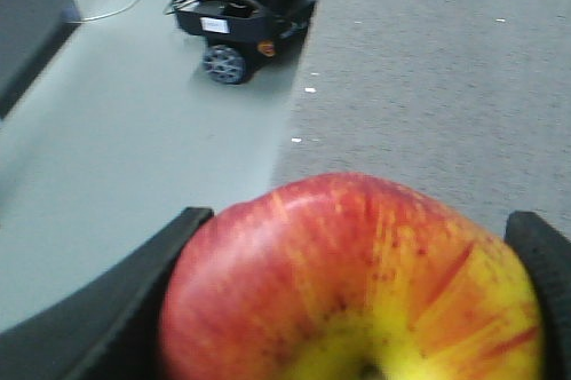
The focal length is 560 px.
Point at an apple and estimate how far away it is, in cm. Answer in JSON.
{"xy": [339, 286], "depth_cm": 8.7}
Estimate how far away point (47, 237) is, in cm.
154.3
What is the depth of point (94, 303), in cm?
8.2
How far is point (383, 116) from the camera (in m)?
0.657
